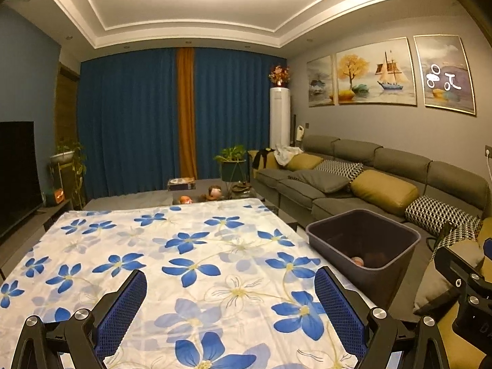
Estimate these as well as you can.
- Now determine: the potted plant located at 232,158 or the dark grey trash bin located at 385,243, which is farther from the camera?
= potted plant
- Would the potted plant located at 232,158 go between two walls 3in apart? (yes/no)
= No.
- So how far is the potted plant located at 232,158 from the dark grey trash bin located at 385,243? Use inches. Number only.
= 50.5
